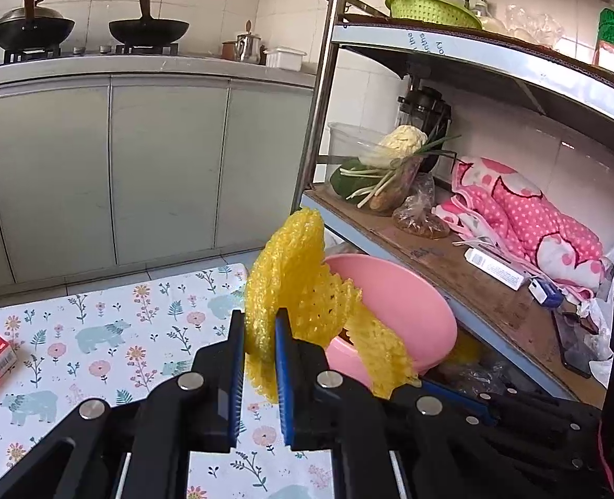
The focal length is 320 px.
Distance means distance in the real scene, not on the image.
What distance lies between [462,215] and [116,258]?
1.076m

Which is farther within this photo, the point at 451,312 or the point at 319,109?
the point at 319,109

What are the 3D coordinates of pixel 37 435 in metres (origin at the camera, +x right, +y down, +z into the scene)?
(-0.227, 0.171, 0.171)

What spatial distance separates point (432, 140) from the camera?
0.652 meters

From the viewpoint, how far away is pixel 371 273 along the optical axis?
0.512 m

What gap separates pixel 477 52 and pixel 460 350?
25.17 inches

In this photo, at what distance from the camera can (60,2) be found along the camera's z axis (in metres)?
0.734

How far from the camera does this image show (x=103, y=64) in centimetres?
64.6

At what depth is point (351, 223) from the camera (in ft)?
2.082

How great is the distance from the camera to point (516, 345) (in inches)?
15.70

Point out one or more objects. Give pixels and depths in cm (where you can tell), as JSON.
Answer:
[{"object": "metal shelf rack", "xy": [474, 291], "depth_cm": 47.7}, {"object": "table", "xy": [105, 338], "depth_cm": 29.4}, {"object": "yellow foam fruit net", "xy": [289, 280]}]

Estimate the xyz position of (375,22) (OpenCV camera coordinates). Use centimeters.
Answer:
(14.6, -41.8, 48.5)

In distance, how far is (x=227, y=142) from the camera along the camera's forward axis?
105.3 centimetres

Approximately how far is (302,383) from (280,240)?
72 mm

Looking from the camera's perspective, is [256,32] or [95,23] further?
[256,32]

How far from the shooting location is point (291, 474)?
228mm

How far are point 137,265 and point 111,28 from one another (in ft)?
2.984

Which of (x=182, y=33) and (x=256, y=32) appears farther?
(x=256, y=32)
